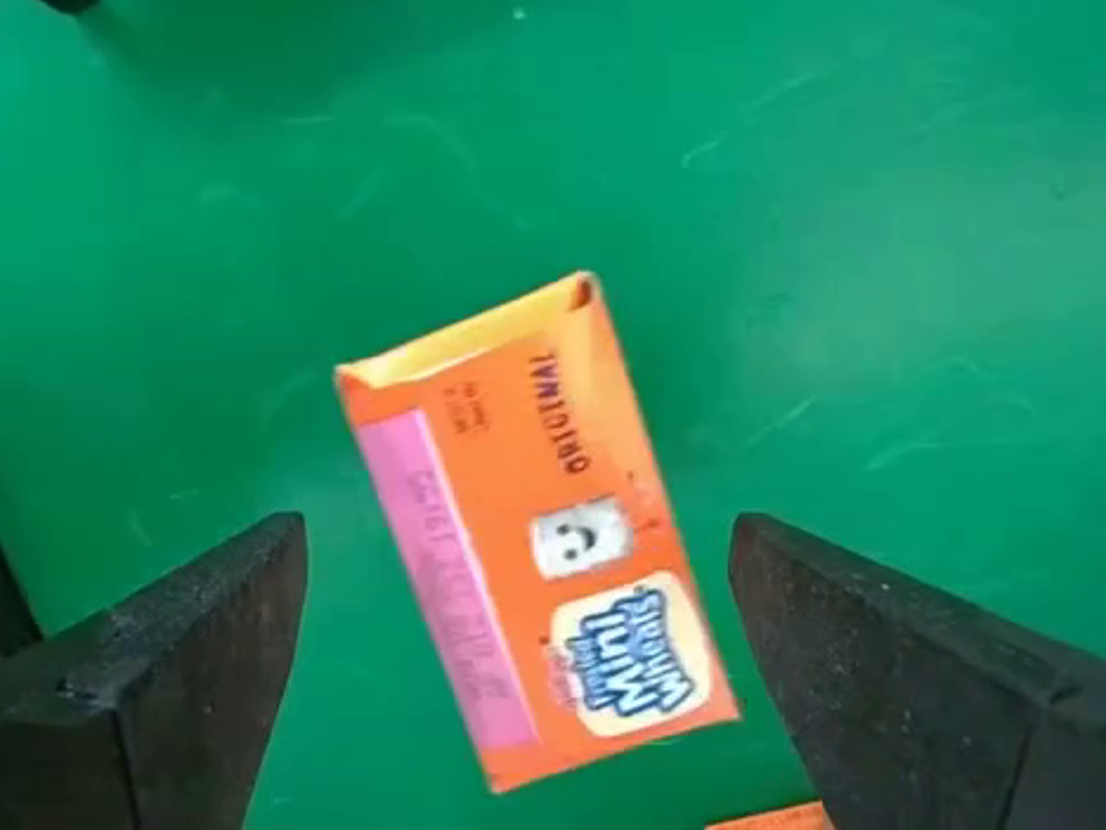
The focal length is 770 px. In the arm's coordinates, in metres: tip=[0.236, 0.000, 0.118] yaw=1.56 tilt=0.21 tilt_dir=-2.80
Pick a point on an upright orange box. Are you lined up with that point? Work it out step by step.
Upright orange box: pixel (540, 535)
Where the gripper would land: (521, 541)
Error right in the picture ~ 0.003 m
Error up in the picture ~ 0.001 m
Picture right, in the arm's axes = (cos(yaw), sin(yaw)) = (cos(1.56), sin(1.56)) = (0.011, 1.000)
Picture up, in the arm's axes = (-sin(yaw), cos(yaw)) = (-1.000, 0.011)
Move = error right * picture right + error up * picture up = 0.003 * (0.011, 1.000) + 0.001 * (-1.000, 0.011) = (-0.001, 0.003) m
Target = tip + move = (0.236, 0.000) + (-0.001, 0.003) = (0.235, 0.003) m
Distance to move = sqrt((-0.001)**2 + 0.003**2) = 0.003 m
Lined up (within 0.02 m)? 0.003 < 0.02, so yes
